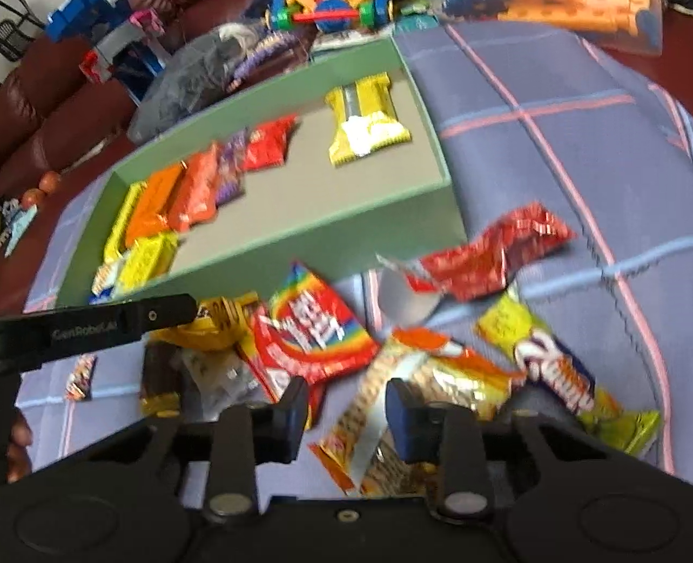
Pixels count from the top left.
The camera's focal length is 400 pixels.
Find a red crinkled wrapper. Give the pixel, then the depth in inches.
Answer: x=492, y=252, 8.6 in
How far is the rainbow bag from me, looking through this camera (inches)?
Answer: About 9.3 in.
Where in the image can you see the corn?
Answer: I can't find the corn in this picture.
